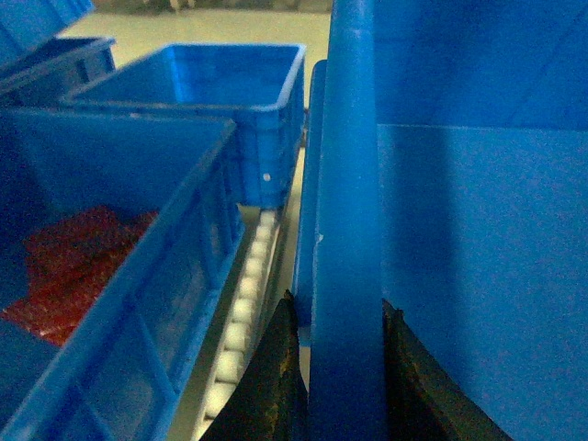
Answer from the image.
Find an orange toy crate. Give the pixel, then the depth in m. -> I'd need a view that shows the orange toy crate, and this one doesn't.
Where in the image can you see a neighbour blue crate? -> (139, 304)
